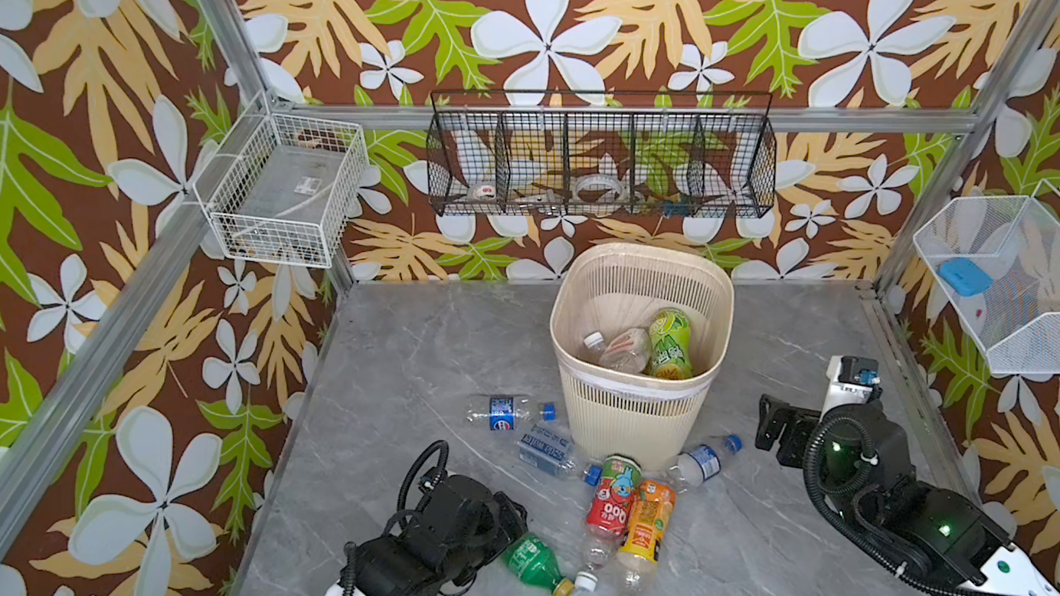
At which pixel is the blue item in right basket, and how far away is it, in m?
(963, 273), 0.877 m
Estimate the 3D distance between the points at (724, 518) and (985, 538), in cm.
45.2
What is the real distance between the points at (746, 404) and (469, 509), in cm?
59.2
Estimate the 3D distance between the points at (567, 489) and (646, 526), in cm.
16.0
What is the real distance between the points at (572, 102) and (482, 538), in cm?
69.6
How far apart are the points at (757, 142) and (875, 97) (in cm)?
20.1
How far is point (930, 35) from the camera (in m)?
0.85
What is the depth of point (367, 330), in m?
1.15
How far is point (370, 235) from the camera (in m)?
1.16
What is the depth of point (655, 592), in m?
0.83
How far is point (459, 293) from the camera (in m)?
1.22
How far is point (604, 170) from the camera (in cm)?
101.9
